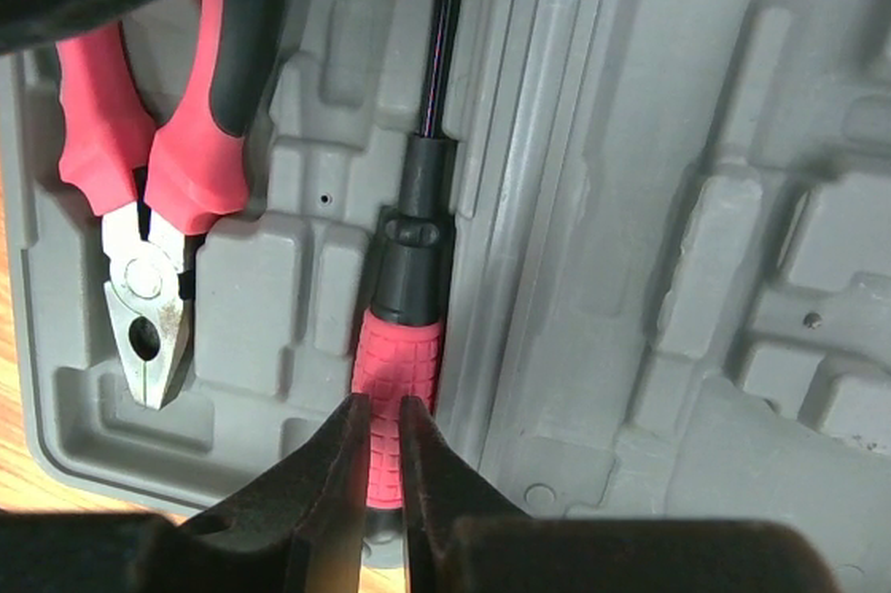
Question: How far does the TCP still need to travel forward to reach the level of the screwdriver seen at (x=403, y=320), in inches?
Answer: 0.5 in.

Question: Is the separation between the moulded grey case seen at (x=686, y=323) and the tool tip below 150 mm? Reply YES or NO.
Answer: YES.

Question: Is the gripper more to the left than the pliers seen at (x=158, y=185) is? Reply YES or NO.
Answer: NO.

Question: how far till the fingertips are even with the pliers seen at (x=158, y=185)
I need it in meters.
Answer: 0.038 m.

